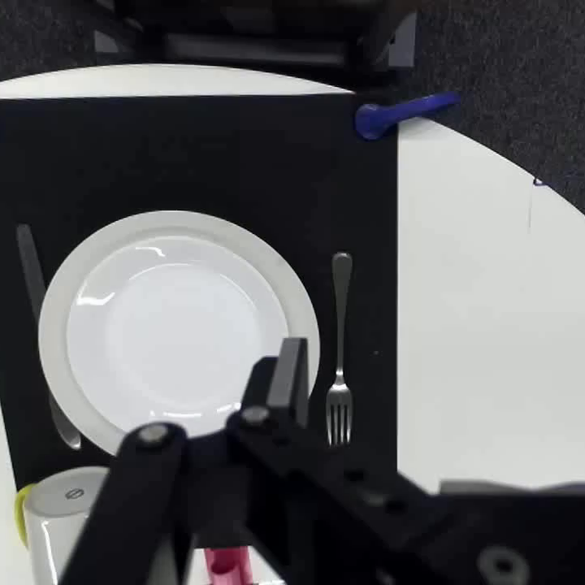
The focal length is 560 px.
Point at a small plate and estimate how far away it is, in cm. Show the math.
Location: (178, 325)
Edge pixels: (49, 388), (286, 261)
Size in pixels = √((286 − 49)² + (388 − 261)²) = 269 px
True size ≈ 23.8 cm
Distance = focal length × true size / size in pixels = 560 × 23.8 / 269 = 49.5 cm
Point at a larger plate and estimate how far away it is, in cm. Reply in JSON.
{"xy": [54, 342], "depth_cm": 48.5}
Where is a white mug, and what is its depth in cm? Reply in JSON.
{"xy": [57, 507], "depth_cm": 47.5}
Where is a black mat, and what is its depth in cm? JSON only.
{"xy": [178, 155], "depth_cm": 47.8}
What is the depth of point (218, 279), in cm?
49.3
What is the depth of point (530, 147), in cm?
127.9
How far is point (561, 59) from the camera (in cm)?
123.4
